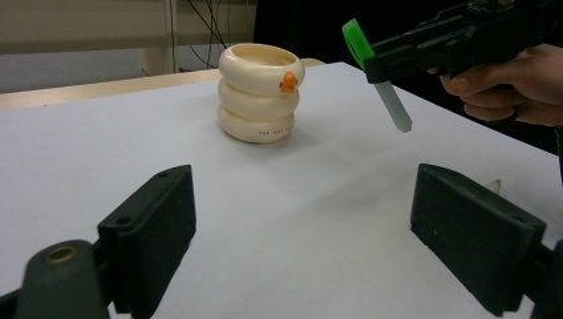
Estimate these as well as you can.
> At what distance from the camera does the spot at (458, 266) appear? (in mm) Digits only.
82
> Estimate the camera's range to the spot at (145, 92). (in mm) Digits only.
428
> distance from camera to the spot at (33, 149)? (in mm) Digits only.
292
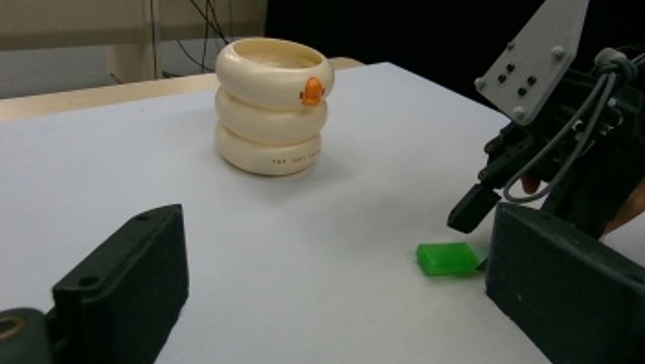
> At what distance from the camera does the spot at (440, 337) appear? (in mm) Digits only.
250
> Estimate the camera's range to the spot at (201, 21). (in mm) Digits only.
1719
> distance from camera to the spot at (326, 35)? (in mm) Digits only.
1308
